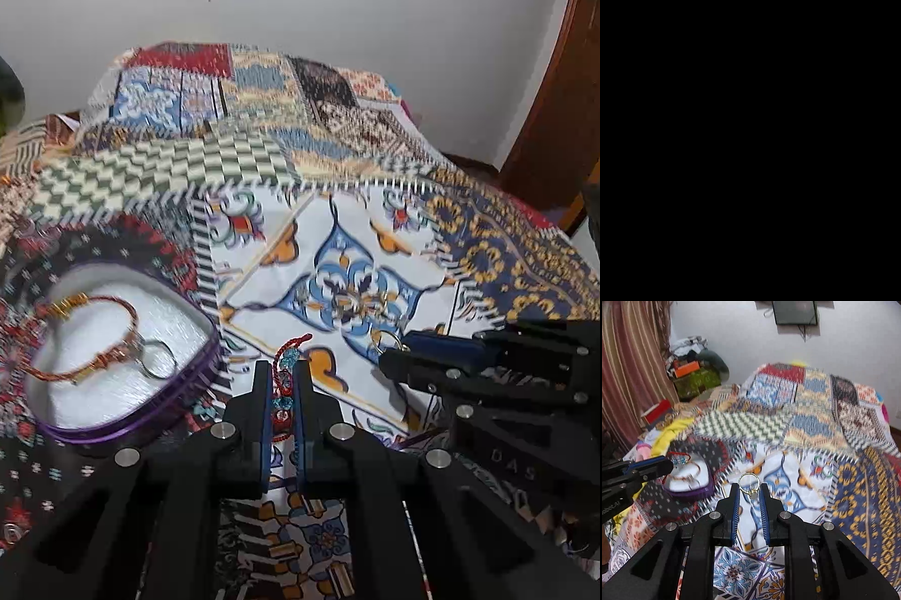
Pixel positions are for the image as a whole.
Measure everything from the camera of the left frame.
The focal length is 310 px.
Q: For the log: distance between the spot at pixel x=536, y=321 and the tin seen at x=202, y=371? (Unit: centimetres) Tell me briefly.
A: Best guess: 19.0 cm.
Q: What's the distance from my viewpoint to the spot at pixel x=536, y=321? (Unit: centimetres) Tell me briefly.
A: Estimated at 14.9 cm.
Q: From the camera's point of view, how much farther is the spot at pixel x=231, y=118 than the tin seen at x=202, y=371? (Unit: centimetres) Tell me briefly.
A: Something like 32.3 cm.
Q: Estimate the camera's range to the spot at pixel x=418, y=116. (Unit: centimetres) Tell me briefly.
A: I'd say 151.5 cm.
Q: I want to know how far the spot at pixel x=470, y=230 is from the spot at pixel x=212, y=377. (Unit: centimetres) Tell me briefly.
A: My estimate is 25.9 cm.
Q: Depth reading at the spot at pixel x=470, y=230? (Unit: centimetres) Tell me briefly.
A: 26.1 cm or so.
